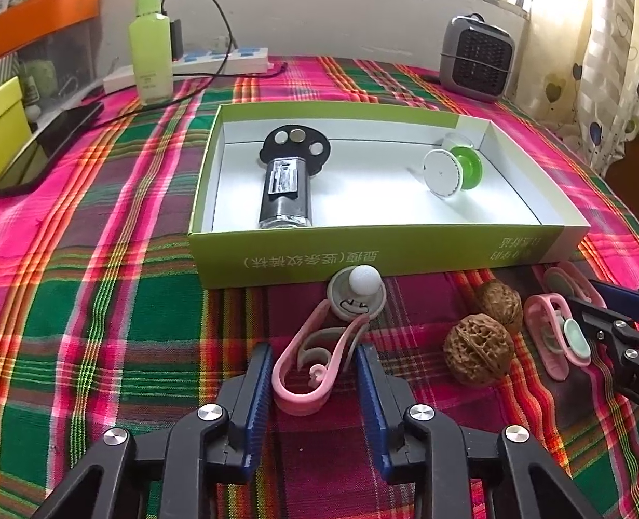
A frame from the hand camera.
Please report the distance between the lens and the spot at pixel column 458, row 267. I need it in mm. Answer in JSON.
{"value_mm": 164}
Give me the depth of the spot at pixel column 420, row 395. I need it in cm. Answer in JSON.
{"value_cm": 12.0}
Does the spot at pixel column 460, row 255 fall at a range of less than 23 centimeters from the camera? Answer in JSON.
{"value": true}
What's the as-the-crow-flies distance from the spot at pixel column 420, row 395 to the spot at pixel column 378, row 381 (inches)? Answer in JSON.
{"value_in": 1.7}
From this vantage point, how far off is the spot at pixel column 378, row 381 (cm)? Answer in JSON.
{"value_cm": 9.0}
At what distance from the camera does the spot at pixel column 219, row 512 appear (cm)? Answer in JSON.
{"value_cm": 8.2}
